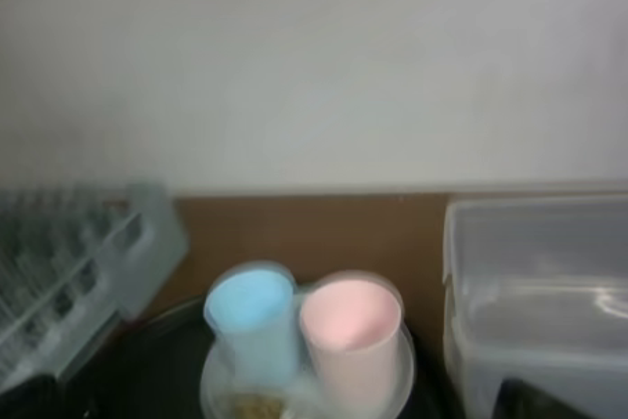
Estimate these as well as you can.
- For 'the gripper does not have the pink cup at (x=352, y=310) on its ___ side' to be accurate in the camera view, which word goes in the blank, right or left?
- left
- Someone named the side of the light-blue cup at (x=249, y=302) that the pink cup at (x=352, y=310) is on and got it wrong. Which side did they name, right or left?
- left
